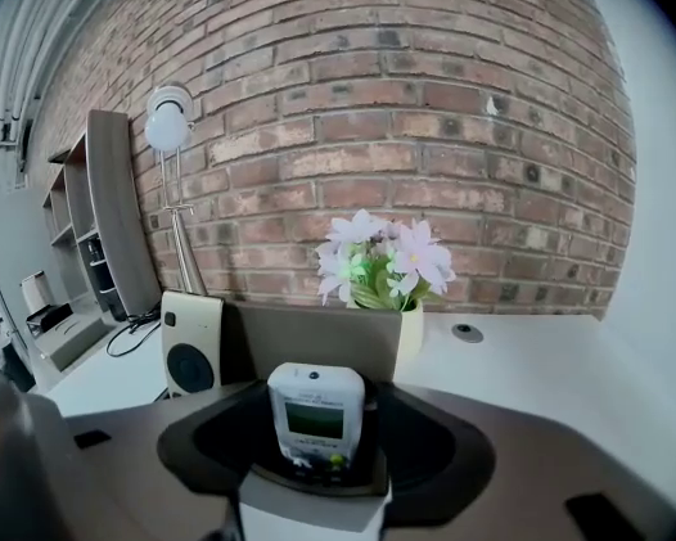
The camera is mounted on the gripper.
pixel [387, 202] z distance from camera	33.4 cm
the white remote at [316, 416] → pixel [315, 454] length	3.2 cm
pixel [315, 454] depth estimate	8.5 cm
